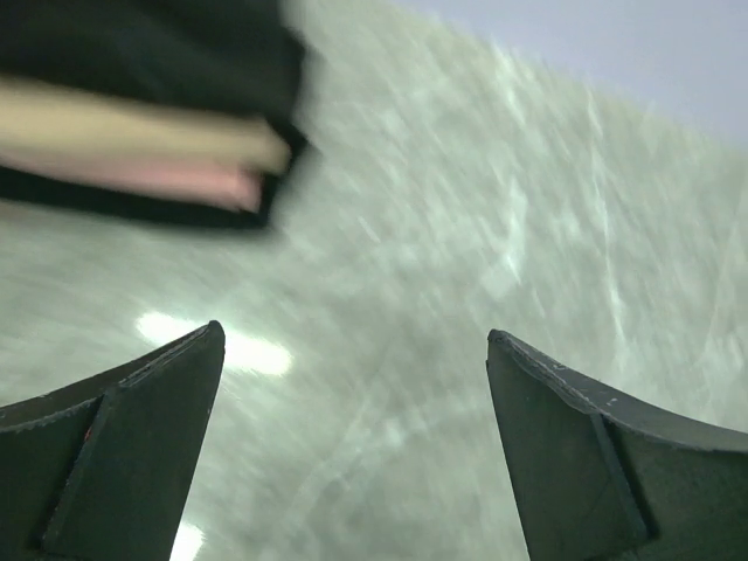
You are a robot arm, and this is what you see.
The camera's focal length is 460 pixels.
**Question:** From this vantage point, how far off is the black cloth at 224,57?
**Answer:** Approx. 12.4 inches.

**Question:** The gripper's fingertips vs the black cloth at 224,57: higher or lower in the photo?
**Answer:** Lower.

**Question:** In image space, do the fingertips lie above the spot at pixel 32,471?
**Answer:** Yes.

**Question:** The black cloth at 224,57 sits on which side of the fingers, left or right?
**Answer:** Left.

